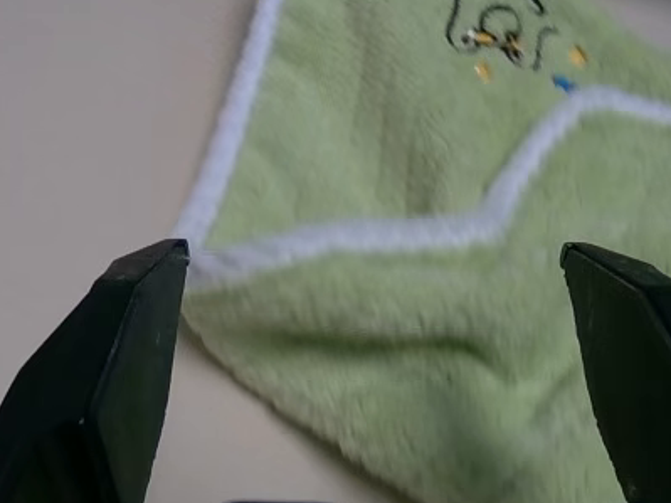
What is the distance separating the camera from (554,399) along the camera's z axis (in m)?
0.183

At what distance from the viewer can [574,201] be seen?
0.720 feet

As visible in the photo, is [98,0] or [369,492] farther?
[98,0]

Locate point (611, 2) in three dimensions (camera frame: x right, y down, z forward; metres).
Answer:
(0.163, -0.146, 0.378)

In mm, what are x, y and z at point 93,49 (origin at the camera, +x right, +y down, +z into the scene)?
(-109, -91, 285)

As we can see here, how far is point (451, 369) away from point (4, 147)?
177mm

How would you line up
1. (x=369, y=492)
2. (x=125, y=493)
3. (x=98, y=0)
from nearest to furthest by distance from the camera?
(x=125, y=493) → (x=369, y=492) → (x=98, y=0)

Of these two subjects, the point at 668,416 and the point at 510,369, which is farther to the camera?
the point at 510,369

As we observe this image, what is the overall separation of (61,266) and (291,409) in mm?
85

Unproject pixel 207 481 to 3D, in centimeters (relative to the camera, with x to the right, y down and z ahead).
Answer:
(-3.1, 5.5, 16.2)

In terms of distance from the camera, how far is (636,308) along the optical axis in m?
0.098

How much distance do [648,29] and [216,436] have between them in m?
0.326

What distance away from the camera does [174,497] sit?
159mm

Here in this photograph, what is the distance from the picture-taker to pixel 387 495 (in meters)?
0.167

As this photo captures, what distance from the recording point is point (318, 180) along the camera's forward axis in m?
0.211

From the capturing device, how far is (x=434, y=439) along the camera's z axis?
0.172 m

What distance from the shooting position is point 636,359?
0.097 meters

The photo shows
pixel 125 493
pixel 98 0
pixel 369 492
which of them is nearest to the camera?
pixel 125 493

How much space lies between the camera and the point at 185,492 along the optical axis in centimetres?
15.9

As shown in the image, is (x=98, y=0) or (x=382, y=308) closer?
(x=382, y=308)

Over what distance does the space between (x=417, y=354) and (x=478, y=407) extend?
0.021 m

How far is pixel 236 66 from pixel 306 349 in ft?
0.501

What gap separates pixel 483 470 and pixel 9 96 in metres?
0.223
